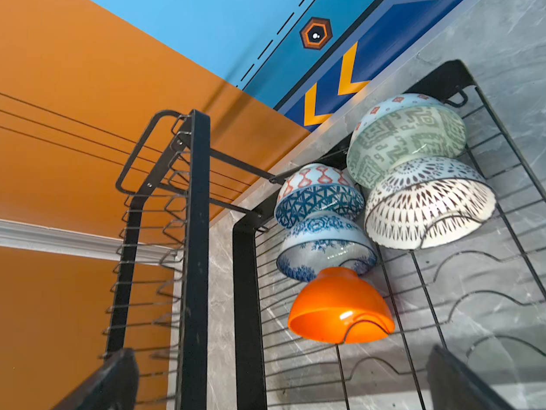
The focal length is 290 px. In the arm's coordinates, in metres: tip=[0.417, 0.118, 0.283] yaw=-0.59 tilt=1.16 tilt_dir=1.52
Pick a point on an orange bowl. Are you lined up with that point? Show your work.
Orange bowl: at (342, 308)
Going straight down, the gripper lands at: (514, 347)
Gap right in the image ≈ -0.100 m
Gap up in the image ≈ 0.031 m
Image right, in the arm's axes = (cos(yaw), sin(yaw)) = (cos(-0.59), sin(-0.59)) = (0.831, -0.556)
Image up, in the arm's axes = (-sin(yaw), cos(yaw)) = (0.556, 0.831)
Move = gap right × image right + gap up × image up = -0.100 × (0.831, -0.556) + 0.031 × (0.556, 0.831) = (-0.066, 0.081) m
Goal = tip + move = (0.417, 0.118) + (-0.066, 0.081) = (0.351, 0.199) m
Distance to move = √((-0.066)² + 0.081²) = 0.104 m
Lined up (within 0.02 m)? 0.104 ≥ 0.02, so no
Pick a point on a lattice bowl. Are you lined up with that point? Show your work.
Lattice bowl: at (429, 209)
Going straight down, the gripper lands at: (514, 347)
Gap right in the image ≈ -0.035 m
Gap up in the image ≈ 0.126 m
Image right, in the arm's axes = (cos(yaw), sin(yaw)) = (cos(-0.59), sin(-0.59)) = (0.831, -0.556)
Image up, in the arm's axes = (-sin(yaw), cos(yaw)) = (0.556, 0.831)
Move = gap right × image right + gap up × image up = -0.035 × (0.831, -0.556) + 0.126 × (0.556, 0.831) = (0.041, 0.124) m
Goal = tip + move = (0.417, 0.118) + (0.041, 0.124) = (0.458, 0.242) m
Distance to move = √(0.041² + 0.124²) = 0.131 m
Lined up (within 0.02 m)? 0.131 ≥ 0.02, so no
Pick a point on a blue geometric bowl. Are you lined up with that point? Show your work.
Blue geometric bowl: at (318, 205)
Going straight down, the gripper lands at: (514, 347)
Gap right in the image ≈ -0.126 m
Gap up in the image ≈ 0.140 m
Image right, in the arm's axes = (cos(yaw), sin(yaw)) = (cos(-0.59), sin(-0.59)) = (0.831, -0.556)
Image up, in the arm's axes = (-sin(yaw), cos(yaw)) = (0.556, 0.831)
Move = gap right × image right + gap up × image up = -0.126 × (0.831, -0.556) + 0.140 × (0.556, 0.831) = (-0.027, 0.186) m
Goal = tip + move = (0.417, 0.118) + (-0.027, 0.186) = (0.390, 0.304) m
Distance to move = √((-0.027)² + 0.186²) = 0.188 m
Lined up (within 0.02 m)? 0.188 ≥ 0.02, so no
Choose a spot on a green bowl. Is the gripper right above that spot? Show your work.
Green bowl: at (407, 141)
Going straight down, the gripper lands at: (514, 347)
Gap right in the image ≈ -0.041 m
Gap up in the image ≈ 0.208 m
Image right, in the arm's axes = (cos(yaw), sin(yaw)) = (cos(-0.59), sin(-0.59)) = (0.831, -0.556)
Image up, in the arm's axes = (-sin(yaw), cos(yaw)) = (0.556, 0.831)
Move = gap right × image right + gap up × image up = -0.041 × (0.831, -0.556) + 0.208 × (0.556, 0.831) = (0.082, 0.196) m
Goal = tip + move = (0.417, 0.118) + (0.082, 0.196) = (0.499, 0.314) m
Distance to move = √(0.082² + 0.196²) = 0.212 m
Lined up (within 0.02 m)? 0.212 ≥ 0.02, so no
